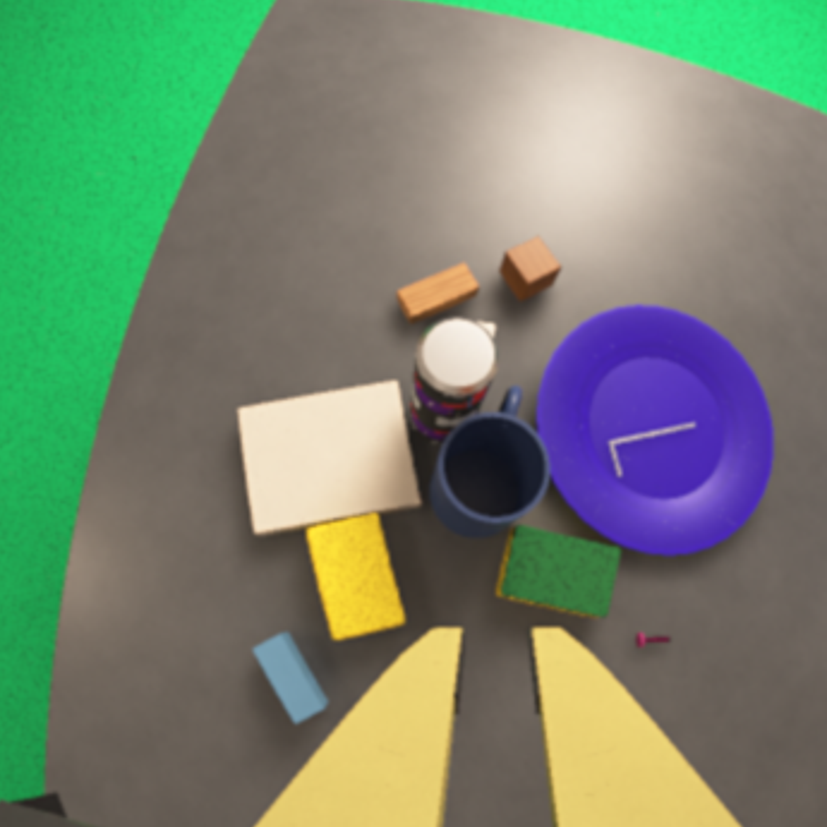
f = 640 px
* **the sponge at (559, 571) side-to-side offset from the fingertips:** right 0.048 meters
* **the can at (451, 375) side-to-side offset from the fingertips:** left 0.028 meters
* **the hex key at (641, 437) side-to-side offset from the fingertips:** right 0.125 meters
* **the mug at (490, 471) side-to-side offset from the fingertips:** left 0.005 meters
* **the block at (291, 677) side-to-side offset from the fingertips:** left 0.149 meters
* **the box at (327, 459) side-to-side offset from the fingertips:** left 0.131 meters
